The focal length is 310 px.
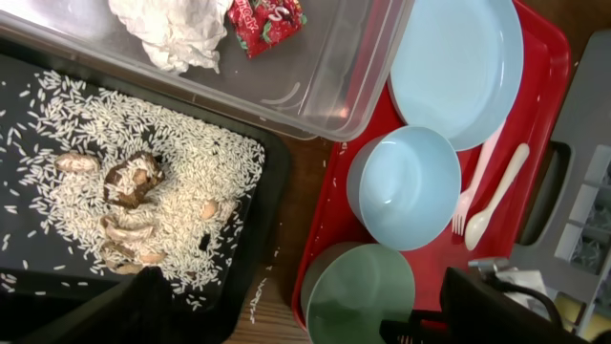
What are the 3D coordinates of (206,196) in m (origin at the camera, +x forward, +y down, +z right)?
(0.265, 0.020, -0.085)

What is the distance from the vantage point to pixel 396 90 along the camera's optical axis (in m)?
0.317

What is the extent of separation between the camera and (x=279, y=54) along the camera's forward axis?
10.57 inches

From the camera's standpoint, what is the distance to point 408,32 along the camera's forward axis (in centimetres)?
31.2

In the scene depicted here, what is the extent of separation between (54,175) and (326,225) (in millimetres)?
229

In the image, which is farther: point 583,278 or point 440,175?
point 583,278

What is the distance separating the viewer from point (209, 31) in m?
0.228

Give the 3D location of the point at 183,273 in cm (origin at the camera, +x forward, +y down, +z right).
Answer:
(27.0, 8.8, -10.7)

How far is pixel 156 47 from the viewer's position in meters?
0.215

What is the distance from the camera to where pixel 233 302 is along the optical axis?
0.286m

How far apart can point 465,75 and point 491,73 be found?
0.037m

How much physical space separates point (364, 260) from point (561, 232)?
271 millimetres

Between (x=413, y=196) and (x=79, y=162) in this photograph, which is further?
(x=413, y=196)

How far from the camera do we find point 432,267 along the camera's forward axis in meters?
0.381

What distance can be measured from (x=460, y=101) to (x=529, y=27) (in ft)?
0.442

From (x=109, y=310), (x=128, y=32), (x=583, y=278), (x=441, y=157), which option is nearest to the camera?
(x=109, y=310)

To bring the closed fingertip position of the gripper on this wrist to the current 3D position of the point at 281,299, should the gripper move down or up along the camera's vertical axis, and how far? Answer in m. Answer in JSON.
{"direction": "down", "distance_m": 0.094}

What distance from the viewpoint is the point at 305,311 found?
284 millimetres

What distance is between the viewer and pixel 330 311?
12.88 inches

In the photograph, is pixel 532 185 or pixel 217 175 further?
pixel 532 185

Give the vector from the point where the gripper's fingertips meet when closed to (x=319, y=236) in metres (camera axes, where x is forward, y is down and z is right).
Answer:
(0.218, 0.030, 0.014)

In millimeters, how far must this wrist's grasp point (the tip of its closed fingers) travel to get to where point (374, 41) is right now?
169

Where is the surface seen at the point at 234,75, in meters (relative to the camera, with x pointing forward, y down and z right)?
(0.257, -0.081, -0.060)

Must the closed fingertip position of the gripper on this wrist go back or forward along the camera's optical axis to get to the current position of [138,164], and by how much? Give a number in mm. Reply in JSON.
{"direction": "forward", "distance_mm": 130}

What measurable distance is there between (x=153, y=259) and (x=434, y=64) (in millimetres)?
334

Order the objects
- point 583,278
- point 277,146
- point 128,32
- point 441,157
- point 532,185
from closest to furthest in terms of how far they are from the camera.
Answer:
point 128,32 < point 277,146 < point 441,157 < point 583,278 < point 532,185

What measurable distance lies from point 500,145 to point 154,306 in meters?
0.427
